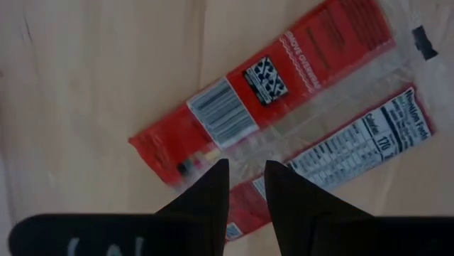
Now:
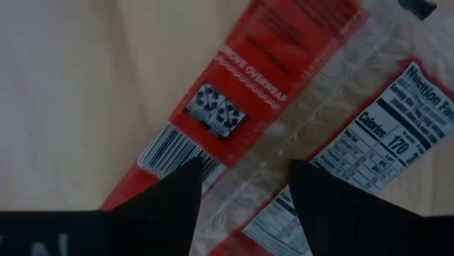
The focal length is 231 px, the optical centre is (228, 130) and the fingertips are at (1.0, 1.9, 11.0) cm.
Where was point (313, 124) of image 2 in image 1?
[333, 113]
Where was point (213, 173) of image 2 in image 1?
[245, 130]
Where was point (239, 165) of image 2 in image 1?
[269, 129]
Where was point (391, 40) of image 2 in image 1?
[403, 67]
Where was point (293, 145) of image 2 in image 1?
[314, 124]
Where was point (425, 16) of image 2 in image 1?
[428, 58]
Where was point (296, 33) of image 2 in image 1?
[343, 41]
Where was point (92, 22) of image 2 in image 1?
out of view
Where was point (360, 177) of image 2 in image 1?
[351, 161]
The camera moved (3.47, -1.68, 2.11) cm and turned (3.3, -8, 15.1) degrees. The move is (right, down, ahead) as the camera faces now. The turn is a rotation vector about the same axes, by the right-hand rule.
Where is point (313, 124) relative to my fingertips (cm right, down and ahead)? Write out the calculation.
In image 1: (333, 113)
Lens distortion: small
Without the rotation = (333, 113) rotated by (-3.3, 8, -15.1) degrees = (367, 92)
Shift in x = 367 − 313 = 54 px
Pixels from centre = 367 − 228 = 139 px
Depth = (focal length × move right − pixels from centre × move ahead) ÷ shift = (231 × 3.47 − 139 × 2.11) ÷ 54 = (801.57 − 293.29) ÷ 54 = 508.28 ÷ 54 = 9.4 cm
Right of the camera = (x − centre x) × depth ÷ focal length = (313 − 228) × 9.4 ÷ 231 = 3.5 cm
Down from the camera = (y − centre y) × depth ÷ focal length = (124 − 130) × 9.4 ÷ 231 = -0.2 cm
Offset = (right, down, depth) − fingertips = (3.5, -0.2, 9.4) − (1.0, 1.9, 11.0) = (2.5, -2.1, -1.6) cm
Between the fingers? no
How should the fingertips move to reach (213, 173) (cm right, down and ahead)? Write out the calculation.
In image 1: (245, 130)
Lens distortion: small
Without the rotation = (245, 130) rotated by (-3.3, 8, -15.1) degrees = (279, 134)
Shift in x = 279 − 213 = 66 px
Pixels from centre = 279 − 228 = 51 px
Depth = (focal length × move right − pixels from centre × move ahead) ÷ shift = (231 × 3.47 − 51 × 2.11) ÷ 66 = (801.57 − 107.61) ÷ 66 = 693.96 ÷ 66 = 10.5 cm
Right of the camera = (x − centre x) × depth ÷ focal length = (213 − 228) × 10.5 ÷ 231 = -0.7 cm
Down from the camera = (y − centre y) × depth ÷ focal length = (173 − 130) × 10.5 ÷ 231 = 2.0 cm
Offset = (right, down, depth) − fingertips = (-0.7, 2.0, 10.5) − (1.0, 1.9, 11.0) = (-1.7, 0.1, -0.5) cm
Between the fingers? yes
